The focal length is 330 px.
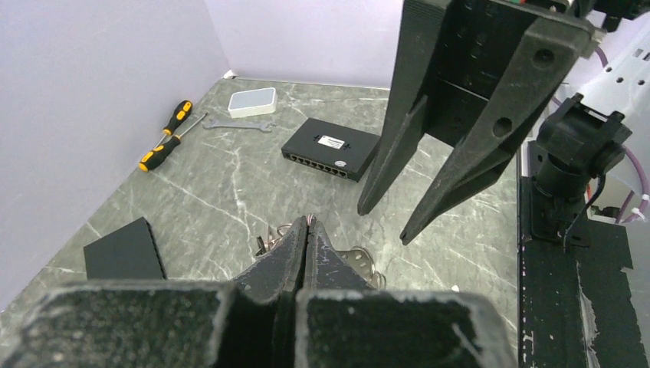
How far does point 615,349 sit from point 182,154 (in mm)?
736

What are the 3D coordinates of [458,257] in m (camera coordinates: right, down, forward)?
(0.185, 0.099, 0.454)

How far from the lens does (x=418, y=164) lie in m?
0.577

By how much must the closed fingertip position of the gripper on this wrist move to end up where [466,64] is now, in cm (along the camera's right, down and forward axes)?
(8.1, -8.2, 2.4)

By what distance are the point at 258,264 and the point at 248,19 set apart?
822 mm

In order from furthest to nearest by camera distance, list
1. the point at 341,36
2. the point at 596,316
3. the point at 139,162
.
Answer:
the point at 341,36, the point at 139,162, the point at 596,316

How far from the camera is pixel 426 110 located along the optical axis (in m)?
0.197

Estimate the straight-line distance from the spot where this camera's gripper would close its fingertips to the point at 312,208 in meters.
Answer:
0.397

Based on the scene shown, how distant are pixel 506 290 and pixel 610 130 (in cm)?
22.2

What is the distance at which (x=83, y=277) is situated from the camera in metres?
0.521

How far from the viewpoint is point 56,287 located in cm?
51.7

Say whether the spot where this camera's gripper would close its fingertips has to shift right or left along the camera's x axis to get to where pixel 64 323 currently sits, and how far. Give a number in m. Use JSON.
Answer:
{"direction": "left", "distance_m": 0.019}

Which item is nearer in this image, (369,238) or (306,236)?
(306,236)

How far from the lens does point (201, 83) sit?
82.5 cm

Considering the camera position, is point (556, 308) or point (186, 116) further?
point (186, 116)

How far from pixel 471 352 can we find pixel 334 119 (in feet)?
2.229

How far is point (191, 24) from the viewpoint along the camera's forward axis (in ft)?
2.497

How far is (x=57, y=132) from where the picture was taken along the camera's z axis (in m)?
0.537

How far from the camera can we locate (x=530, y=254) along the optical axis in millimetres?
439

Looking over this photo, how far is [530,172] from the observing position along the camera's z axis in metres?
0.519

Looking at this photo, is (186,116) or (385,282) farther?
(186,116)

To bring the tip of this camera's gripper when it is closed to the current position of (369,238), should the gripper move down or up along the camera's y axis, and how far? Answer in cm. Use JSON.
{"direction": "down", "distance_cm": 6.0}

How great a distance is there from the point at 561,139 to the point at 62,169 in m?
0.751

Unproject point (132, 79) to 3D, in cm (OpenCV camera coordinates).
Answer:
(-37.7, -21.0, 64.6)

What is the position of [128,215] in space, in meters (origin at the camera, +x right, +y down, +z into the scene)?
(-0.355, 0.053, 0.596)

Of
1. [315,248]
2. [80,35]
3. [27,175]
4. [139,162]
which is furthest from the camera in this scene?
[139,162]

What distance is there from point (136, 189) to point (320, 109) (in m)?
0.403
